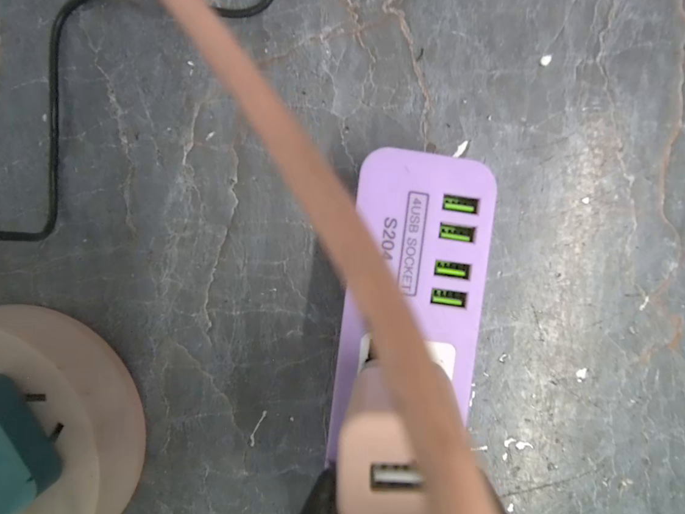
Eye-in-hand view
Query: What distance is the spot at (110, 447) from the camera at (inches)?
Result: Depth: 6.5 inches.
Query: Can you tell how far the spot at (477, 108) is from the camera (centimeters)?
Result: Around 16.4 centimeters.
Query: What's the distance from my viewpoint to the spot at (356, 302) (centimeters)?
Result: Somewhere near 14.2 centimeters.
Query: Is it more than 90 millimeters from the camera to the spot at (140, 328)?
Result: Yes
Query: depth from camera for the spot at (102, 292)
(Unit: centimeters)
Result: It's 18.6 centimeters away.
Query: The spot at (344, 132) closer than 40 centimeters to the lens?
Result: Yes
